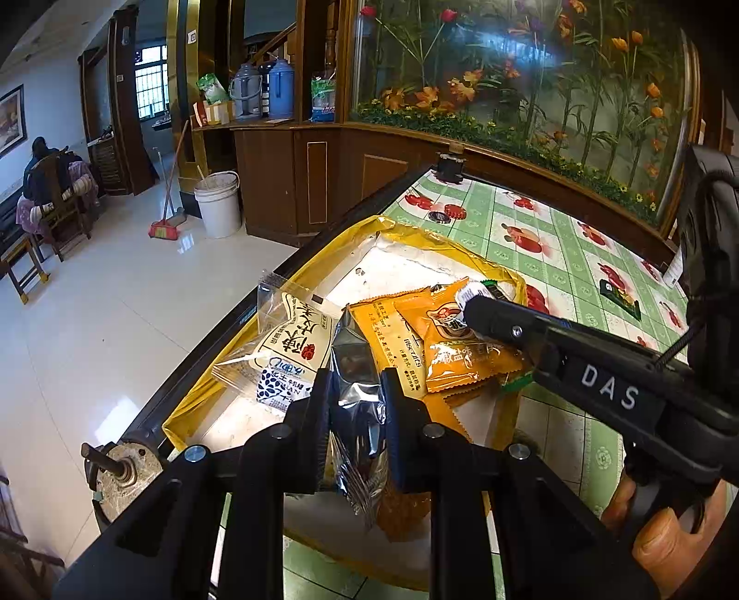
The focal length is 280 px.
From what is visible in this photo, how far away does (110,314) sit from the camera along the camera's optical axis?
1.183 m

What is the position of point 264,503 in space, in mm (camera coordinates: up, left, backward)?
(-43, 19, -48)

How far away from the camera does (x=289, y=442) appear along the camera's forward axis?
7.2 cm

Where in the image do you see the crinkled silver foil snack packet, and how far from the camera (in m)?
[358, 397], 0.104 m

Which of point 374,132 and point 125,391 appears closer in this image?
point 125,391

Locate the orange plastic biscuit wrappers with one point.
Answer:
(418, 341)

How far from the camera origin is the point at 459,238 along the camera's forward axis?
0.384m

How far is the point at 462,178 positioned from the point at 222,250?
58.88 inches

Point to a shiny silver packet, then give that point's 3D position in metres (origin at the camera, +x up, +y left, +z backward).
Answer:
(358, 369), at (-0.028, -0.001, -0.119)

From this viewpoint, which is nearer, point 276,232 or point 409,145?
point 409,145

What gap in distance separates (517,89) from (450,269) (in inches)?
47.39

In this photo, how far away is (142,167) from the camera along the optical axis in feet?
7.903

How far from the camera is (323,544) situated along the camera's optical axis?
0.121 m

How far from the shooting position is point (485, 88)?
34.87 inches

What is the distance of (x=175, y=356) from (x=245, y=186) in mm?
1038

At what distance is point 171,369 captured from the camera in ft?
3.325

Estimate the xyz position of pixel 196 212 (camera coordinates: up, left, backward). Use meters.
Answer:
(0.716, 1.254, -1.922)

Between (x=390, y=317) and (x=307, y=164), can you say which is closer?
(x=390, y=317)

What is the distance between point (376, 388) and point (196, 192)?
1899 mm

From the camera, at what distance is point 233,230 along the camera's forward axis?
5.737 ft
